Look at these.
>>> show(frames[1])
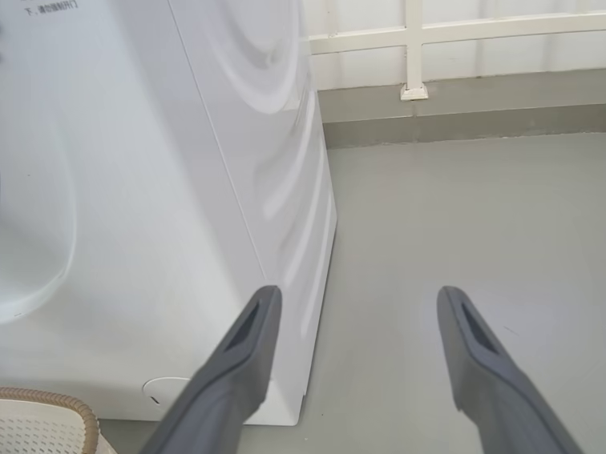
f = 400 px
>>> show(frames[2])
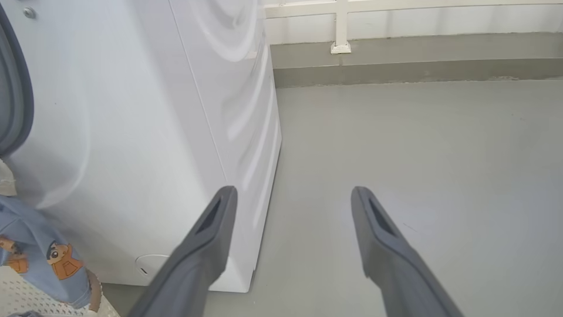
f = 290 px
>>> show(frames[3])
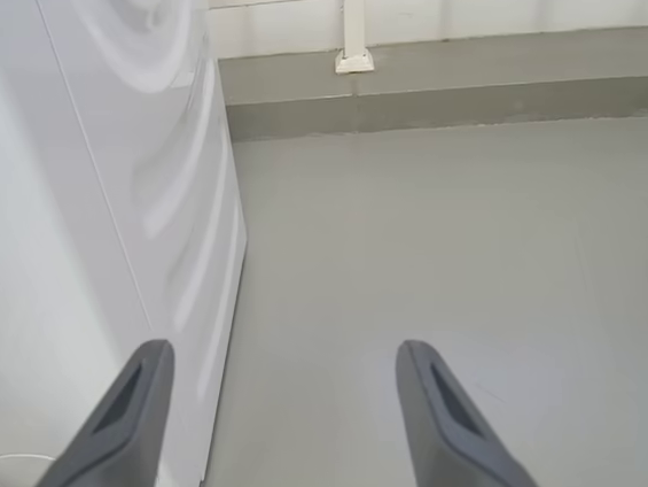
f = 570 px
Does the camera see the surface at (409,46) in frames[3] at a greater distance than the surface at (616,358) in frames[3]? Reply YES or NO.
YES
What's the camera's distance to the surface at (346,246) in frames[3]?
About 77.0 cm
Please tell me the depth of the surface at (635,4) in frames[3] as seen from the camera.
About 109.3 cm
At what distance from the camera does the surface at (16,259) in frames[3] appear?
About 27.5 cm
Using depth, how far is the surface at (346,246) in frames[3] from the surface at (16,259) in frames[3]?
About 52.8 cm
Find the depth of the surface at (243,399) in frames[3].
About 57.5 cm
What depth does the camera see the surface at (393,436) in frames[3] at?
About 53.4 cm
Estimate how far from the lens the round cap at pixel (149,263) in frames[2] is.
About 42.0 cm
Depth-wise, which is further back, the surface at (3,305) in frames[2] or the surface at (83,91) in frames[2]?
The surface at (3,305) in frames[2]
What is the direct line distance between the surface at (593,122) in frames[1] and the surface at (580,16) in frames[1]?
About 24.0 cm
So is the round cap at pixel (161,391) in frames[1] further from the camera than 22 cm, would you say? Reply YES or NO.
YES
